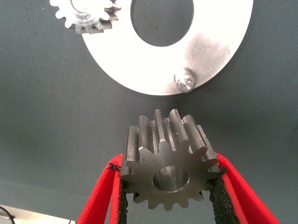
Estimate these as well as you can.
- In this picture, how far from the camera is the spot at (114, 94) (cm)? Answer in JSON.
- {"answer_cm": 18.0}
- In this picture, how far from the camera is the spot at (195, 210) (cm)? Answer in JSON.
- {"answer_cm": 24.5}
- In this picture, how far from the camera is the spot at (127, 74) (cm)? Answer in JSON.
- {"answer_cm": 16.2}
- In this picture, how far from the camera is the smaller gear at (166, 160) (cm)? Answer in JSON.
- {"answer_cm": 7.1}
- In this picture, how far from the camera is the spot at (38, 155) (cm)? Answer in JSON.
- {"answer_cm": 22.0}
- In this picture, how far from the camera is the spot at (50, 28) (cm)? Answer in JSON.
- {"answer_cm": 15.7}
